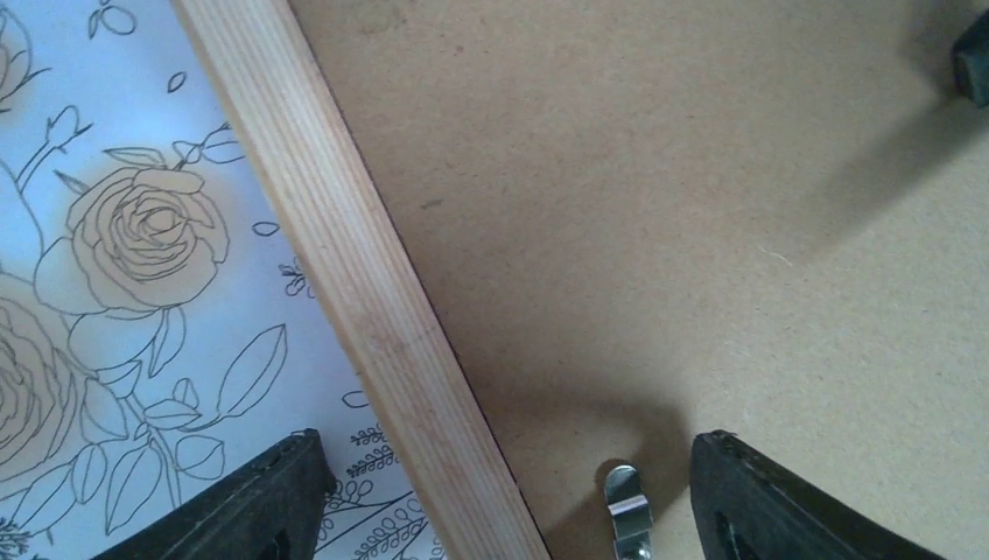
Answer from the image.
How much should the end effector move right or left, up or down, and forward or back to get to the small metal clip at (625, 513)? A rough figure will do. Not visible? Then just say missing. right 1 inch; down 0 inches; back 0 inches
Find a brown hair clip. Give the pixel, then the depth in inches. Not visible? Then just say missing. missing
